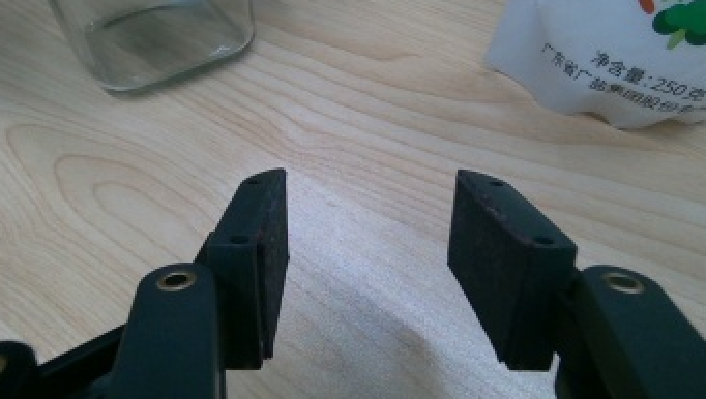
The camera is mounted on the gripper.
- Report the point-to-point distance between the spot at pixel (328, 313) and the carton @ (644, 29). Give it in cm. Format: JSON
- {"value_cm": 13.0}
- how far away is the spot at pixel (644, 182) from the camera in this shot
Give it in cm. Format: JSON
- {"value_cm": 16.0}
- I'd like the distance from the camera to the spot at pixel (390, 333). Give it in cm. Format: JSON
- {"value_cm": 12.4}
- How far are the spot at pixel (361, 44) and the spot at pixel (456, 389) from each other in cm? Format: JSON
- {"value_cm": 15.1}
- Which is nearer to the camera, would you say: the spot at pixel (578, 346) or the carton @ (644, 29)? Format: JSON
- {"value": "spot at pixel (578, 346)"}
- How far back from the lens is the spot at pixel (361, 44) in cm? Format: JSON
- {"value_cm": 20.5}
